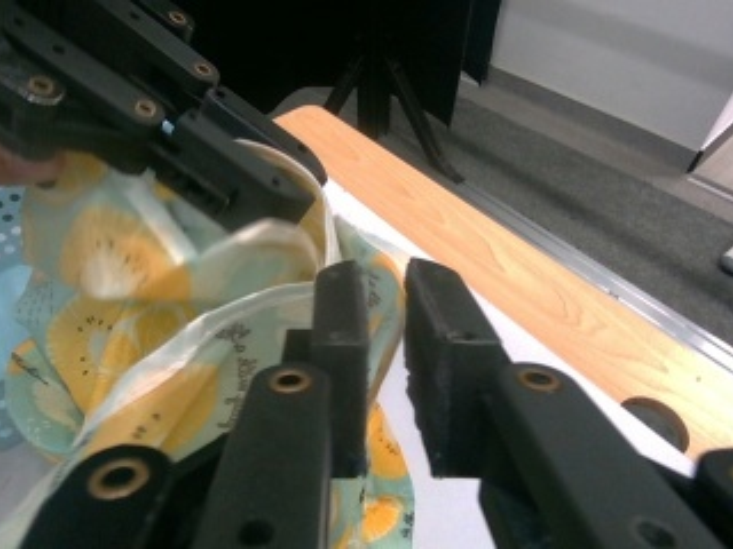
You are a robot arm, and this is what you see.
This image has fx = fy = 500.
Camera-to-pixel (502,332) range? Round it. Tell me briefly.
That's 41 centimeters.
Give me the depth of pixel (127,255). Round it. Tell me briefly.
That's 14 centimeters.
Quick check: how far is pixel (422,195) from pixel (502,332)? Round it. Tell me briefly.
21 centimeters or so.
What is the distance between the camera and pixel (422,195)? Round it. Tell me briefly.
Maybe 56 centimeters.
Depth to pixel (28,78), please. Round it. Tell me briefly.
11 centimeters, roughly.
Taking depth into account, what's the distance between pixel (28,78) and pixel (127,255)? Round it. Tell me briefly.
I'd say 5 centimeters.
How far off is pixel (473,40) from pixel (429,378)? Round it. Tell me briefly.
roughly 201 centimeters
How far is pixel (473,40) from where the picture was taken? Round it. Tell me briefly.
Roughly 184 centimeters from the viewpoint.
